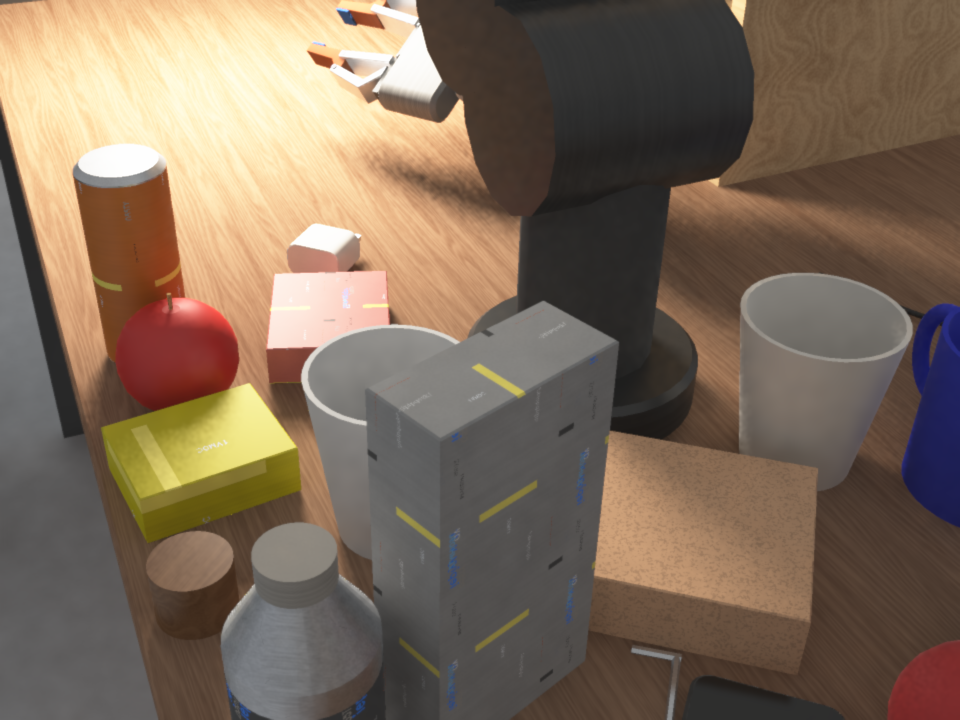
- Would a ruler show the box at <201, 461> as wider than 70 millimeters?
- yes
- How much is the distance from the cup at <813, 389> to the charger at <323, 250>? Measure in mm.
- 366 millimeters
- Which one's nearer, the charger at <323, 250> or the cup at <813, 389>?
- the cup
